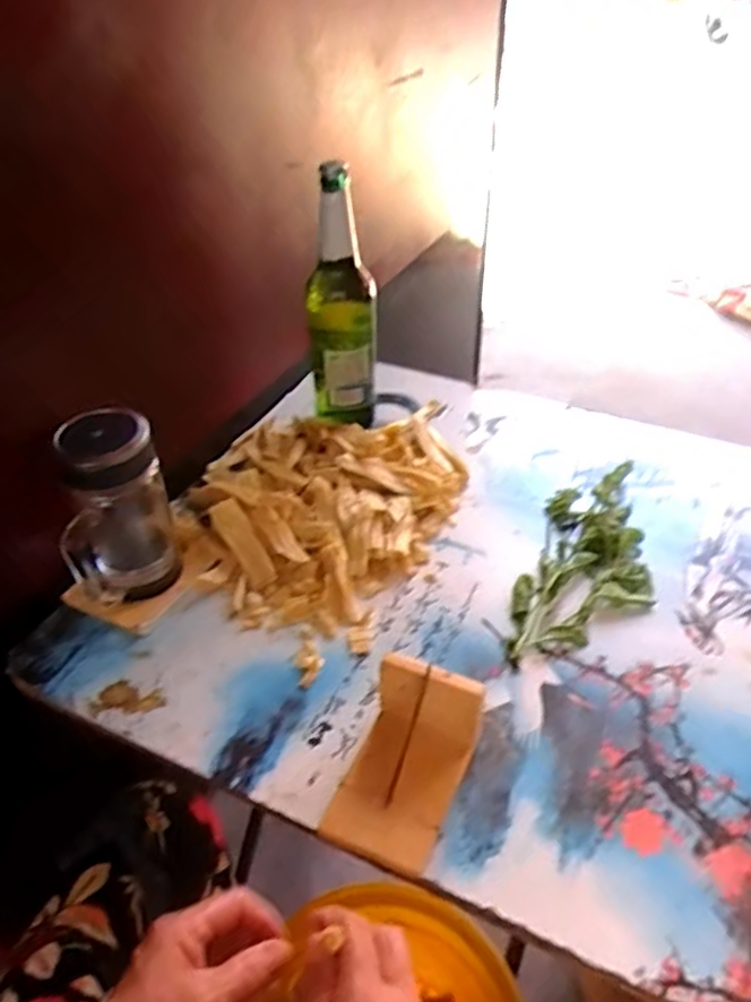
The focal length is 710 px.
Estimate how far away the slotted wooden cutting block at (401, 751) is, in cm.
47.9
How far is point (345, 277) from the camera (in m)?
0.753
